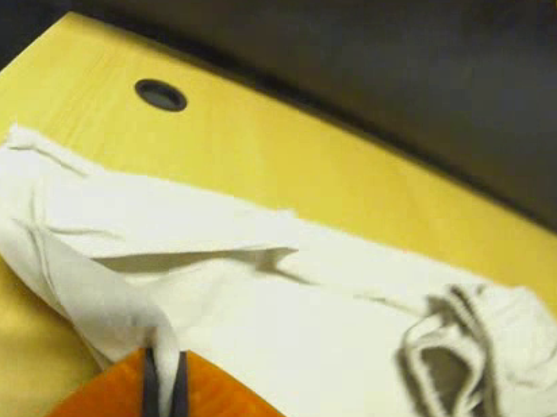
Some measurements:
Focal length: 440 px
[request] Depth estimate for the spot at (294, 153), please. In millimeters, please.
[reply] 426 millimeters.
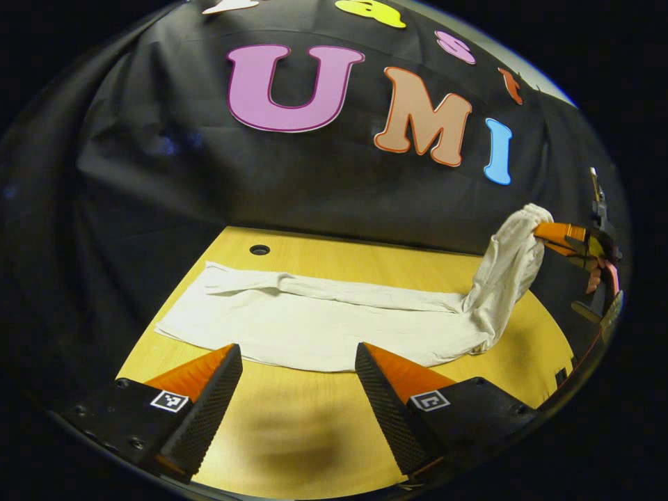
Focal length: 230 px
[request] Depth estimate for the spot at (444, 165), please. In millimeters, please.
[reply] 543 millimeters.
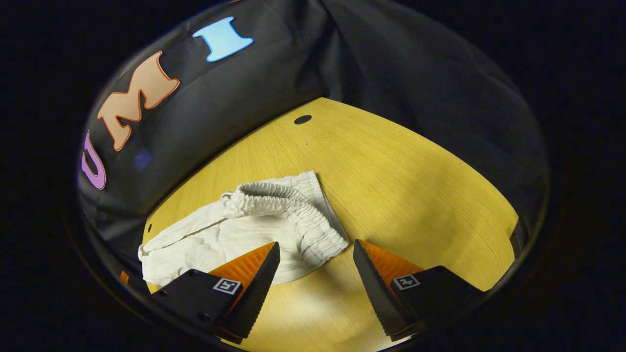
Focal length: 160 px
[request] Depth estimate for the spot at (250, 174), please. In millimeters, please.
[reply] 339 millimeters.
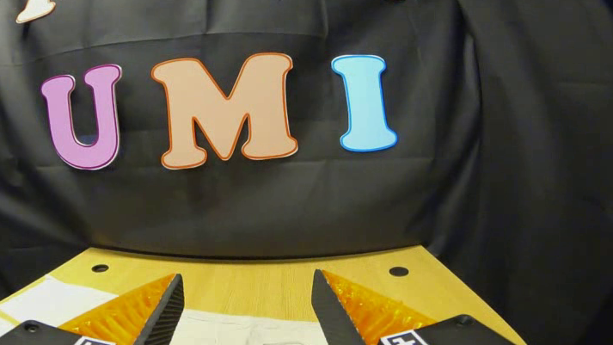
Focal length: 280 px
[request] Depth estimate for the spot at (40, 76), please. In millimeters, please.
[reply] 501 millimeters.
